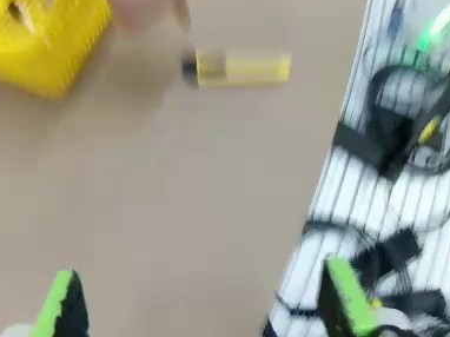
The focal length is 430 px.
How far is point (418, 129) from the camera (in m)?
0.645
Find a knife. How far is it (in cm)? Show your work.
Pixel: (242, 68)
Edge pixels: (183, 67), (291, 71)
Apparent size = sqrt((291 - 183)**2 + (71 - 67)**2) = 108 px
Real size ~ 14.7 cm
Distance = focal length * real size / apparent size = 430 * 14.7 / 108 = 58.5 cm
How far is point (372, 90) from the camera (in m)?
0.714
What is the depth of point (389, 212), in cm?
64.6
